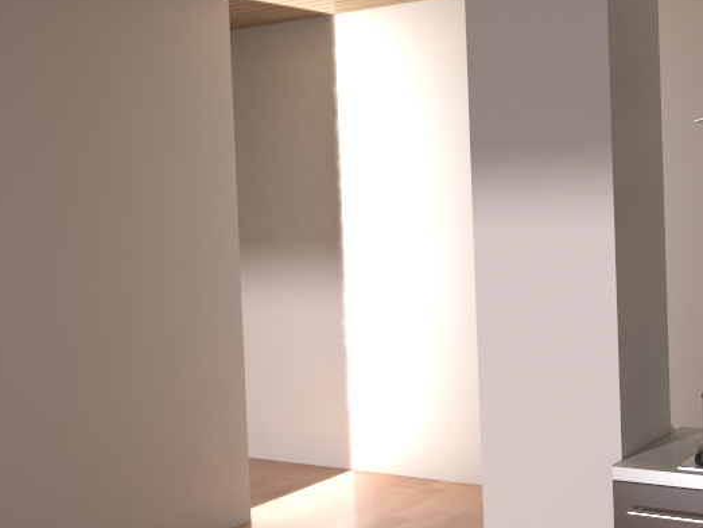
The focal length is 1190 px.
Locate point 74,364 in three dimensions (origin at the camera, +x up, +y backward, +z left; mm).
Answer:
(-429, -5017, 1180)

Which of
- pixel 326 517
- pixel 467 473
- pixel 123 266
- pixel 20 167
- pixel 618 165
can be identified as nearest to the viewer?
pixel 618 165

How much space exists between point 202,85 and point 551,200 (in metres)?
2.88

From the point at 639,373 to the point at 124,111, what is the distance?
2.83 metres

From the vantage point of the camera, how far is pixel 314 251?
722 cm

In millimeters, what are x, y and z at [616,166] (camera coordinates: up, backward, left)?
(255, -3191, -683)

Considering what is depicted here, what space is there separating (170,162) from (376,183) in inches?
67.6

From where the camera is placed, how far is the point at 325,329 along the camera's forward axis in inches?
284

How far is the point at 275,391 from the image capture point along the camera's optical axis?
293 inches

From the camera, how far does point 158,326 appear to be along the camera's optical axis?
18.0ft

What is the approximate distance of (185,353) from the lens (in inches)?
222

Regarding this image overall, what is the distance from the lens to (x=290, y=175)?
728 centimetres

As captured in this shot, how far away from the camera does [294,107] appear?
7.22 m

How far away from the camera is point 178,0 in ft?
18.4

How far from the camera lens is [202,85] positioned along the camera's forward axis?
576cm

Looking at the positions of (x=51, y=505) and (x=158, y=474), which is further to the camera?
(x=158, y=474)

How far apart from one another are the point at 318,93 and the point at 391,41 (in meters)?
0.57

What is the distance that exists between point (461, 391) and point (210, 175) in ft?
6.46

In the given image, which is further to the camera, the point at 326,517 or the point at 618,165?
the point at 326,517

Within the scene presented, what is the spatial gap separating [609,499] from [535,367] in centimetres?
39

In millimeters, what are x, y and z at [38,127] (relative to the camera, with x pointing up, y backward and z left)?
(567, -4841, 1294)

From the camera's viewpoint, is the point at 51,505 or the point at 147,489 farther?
the point at 147,489

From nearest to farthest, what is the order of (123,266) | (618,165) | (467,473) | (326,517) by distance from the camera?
(618,165), (123,266), (326,517), (467,473)
